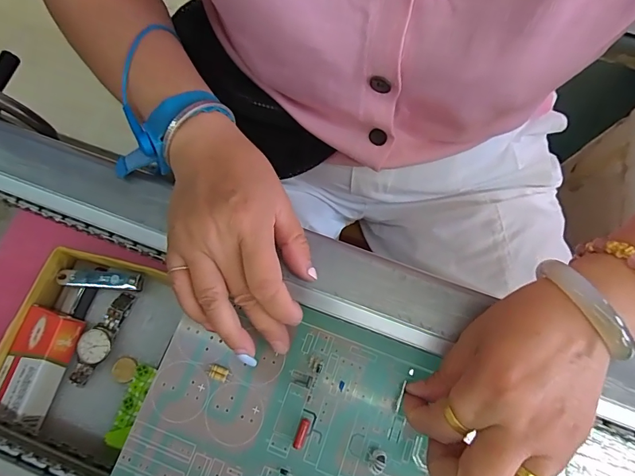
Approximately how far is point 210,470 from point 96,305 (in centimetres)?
18.3

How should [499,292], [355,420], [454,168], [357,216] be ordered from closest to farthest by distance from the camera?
[355,420], [454,168], [499,292], [357,216]

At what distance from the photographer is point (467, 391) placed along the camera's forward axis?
200mm

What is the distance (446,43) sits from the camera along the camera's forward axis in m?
0.233

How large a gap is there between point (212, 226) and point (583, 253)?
8.43 inches

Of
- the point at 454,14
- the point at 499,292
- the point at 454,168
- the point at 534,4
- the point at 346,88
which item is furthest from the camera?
the point at 499,292

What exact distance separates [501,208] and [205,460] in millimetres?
368

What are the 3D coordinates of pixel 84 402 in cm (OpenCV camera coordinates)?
(-18.8, 13.3, 31.6)

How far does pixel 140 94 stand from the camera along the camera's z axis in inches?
10.81

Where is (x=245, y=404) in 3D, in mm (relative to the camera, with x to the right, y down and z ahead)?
(-45, 103, 248)

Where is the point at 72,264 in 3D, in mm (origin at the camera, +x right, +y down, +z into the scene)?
(-221, 24, 353)

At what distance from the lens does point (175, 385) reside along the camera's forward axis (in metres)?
0.250

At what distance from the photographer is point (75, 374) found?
31.3 cm

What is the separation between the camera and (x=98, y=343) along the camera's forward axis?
318mm

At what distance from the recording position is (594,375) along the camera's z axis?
206mm

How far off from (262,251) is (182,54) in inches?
6.93

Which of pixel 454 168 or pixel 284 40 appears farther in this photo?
pixel 454 168

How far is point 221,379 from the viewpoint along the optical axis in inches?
9.78

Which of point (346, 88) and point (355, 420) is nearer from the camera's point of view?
point (355, 420)

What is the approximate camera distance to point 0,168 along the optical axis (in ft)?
0.902

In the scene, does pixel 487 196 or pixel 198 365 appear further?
pixel 487 196

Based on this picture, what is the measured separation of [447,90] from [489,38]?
0.133ft

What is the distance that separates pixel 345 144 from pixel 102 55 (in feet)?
0.652
